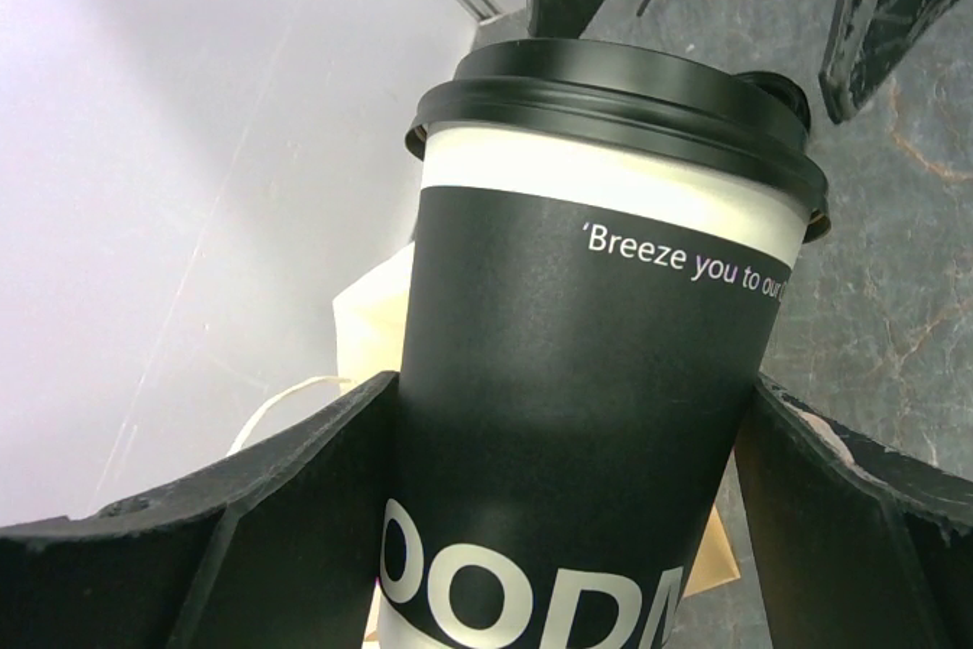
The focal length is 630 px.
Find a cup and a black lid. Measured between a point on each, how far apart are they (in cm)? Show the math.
Cup: pixel (622, 185), depth ≈ 9.8 cm
Black lid: pixel (605, 93), depth ≈ 9.6 cm
Difference in the image plane ≈ 1.4 cm
Depth difference = 9.8 − 9.6 = 0.2 cm
Total distance = √(difference in the image plane² + depth difference²) = √(1.4² + 0.2²) = 1.4 cm
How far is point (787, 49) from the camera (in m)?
0.61
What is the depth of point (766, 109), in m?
0.11
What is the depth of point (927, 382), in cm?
44.6
